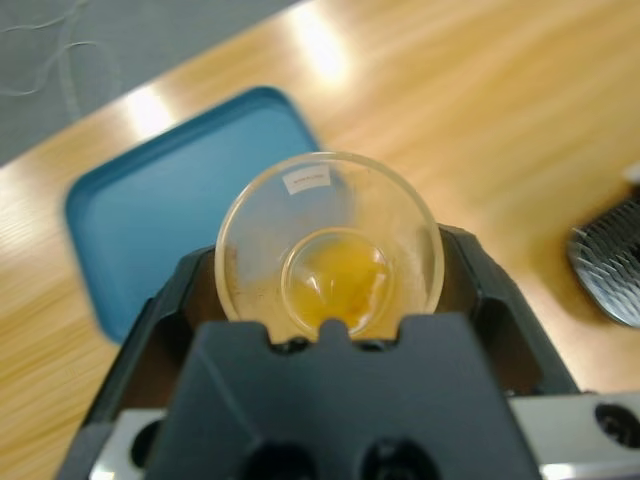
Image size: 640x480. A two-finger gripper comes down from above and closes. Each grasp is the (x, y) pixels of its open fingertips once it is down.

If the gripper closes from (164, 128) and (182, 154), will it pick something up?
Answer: Yes

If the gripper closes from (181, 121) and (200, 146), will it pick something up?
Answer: Yes

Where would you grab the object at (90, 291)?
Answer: [[167, 121], [197, 154]]

